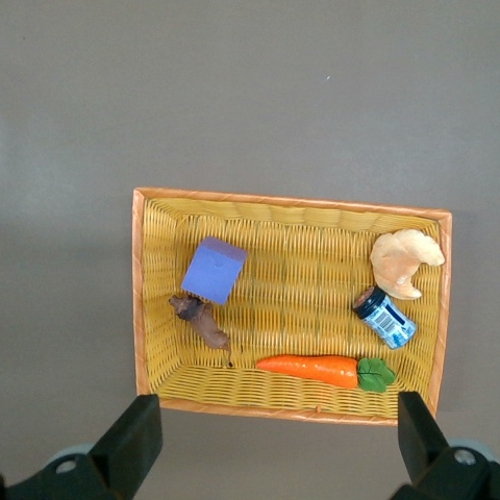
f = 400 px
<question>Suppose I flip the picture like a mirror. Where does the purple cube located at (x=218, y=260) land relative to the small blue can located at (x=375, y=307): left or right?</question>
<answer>right</answer>
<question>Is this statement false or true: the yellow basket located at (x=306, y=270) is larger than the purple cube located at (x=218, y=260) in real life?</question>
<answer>true</answer>
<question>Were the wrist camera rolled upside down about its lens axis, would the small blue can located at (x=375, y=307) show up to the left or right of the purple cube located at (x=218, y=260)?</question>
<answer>left</answer>
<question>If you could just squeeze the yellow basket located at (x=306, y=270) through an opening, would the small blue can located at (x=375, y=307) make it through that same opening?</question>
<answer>yes</answer>
